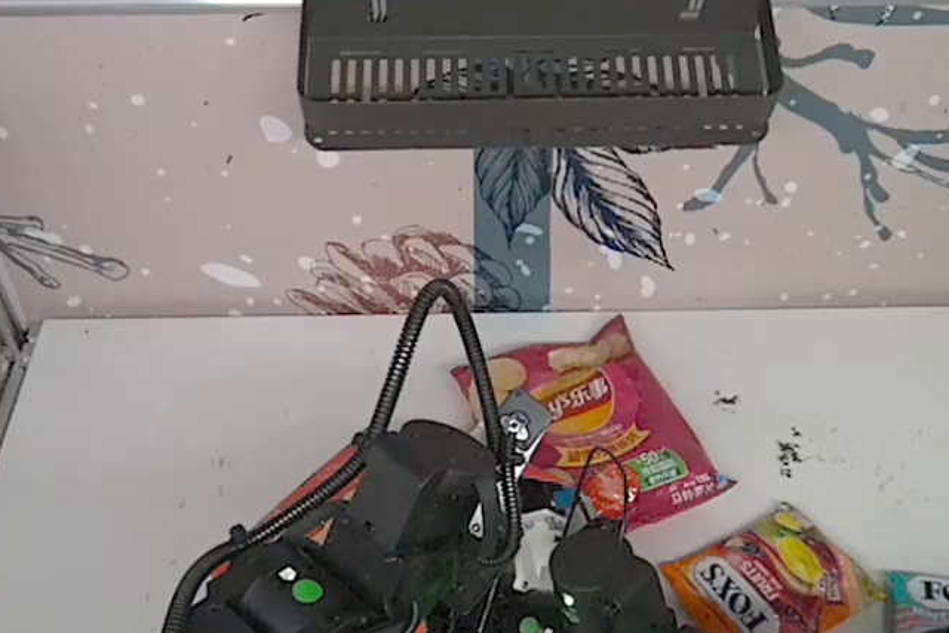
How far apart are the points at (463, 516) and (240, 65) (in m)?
0.63
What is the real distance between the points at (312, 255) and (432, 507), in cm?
69.8
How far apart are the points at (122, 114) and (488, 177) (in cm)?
37.4
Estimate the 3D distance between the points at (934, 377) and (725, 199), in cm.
30.6
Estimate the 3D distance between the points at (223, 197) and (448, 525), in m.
0.68
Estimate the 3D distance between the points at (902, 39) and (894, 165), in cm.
15.3
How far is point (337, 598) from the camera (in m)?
0.55
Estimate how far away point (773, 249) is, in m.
1.21
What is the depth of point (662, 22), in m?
0.96
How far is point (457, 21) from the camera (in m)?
0.96
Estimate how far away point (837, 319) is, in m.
1.22
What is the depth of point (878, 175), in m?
1.14
